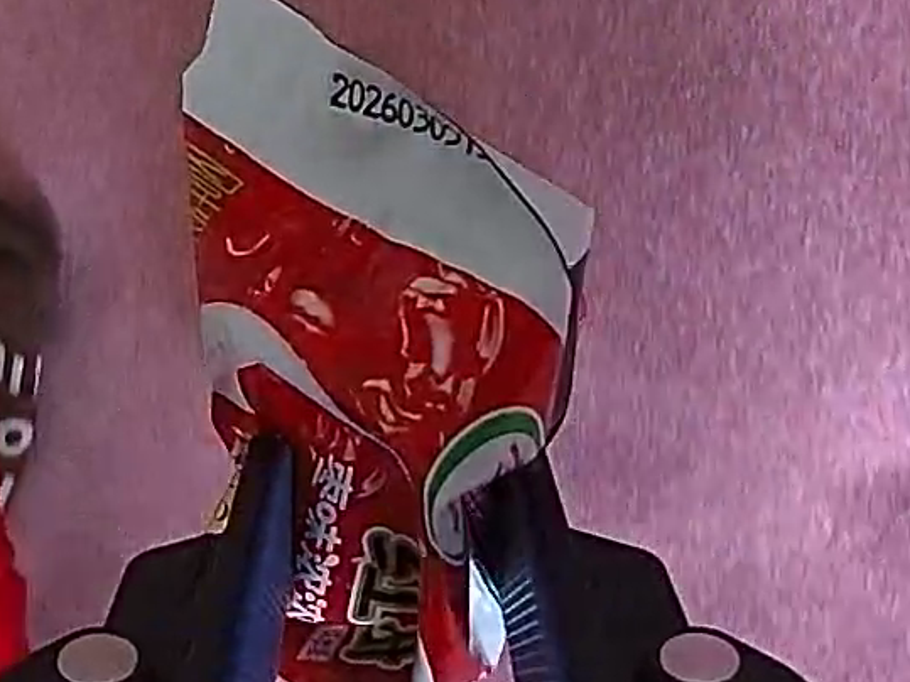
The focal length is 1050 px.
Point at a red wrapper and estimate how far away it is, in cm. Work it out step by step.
Pixel: (385, 270)
Endpoints: (203, 328), (559, 398)
Size in pixels = sqrt((559 - 203)^2 + (398 - 328)^2) = 363 px
Actual size ≈ 4.1 cm
Depth = focal length * actual size / size in pixels = 1050 * 4.1 / 363 = 11.9 cm
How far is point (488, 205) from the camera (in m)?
0.111
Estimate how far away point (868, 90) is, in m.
0.125
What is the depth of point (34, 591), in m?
0.239
